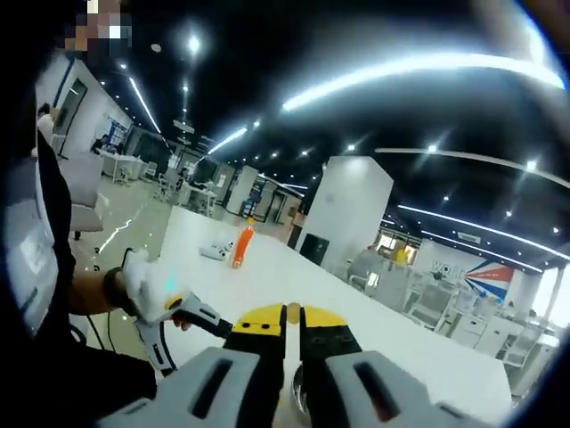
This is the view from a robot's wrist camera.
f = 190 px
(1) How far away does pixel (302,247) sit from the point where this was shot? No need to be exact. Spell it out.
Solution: eleven feet
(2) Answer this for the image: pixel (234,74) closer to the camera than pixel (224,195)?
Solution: yes
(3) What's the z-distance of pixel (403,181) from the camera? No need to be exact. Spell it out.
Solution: twelve feet
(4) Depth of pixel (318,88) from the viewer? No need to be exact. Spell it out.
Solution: six feet
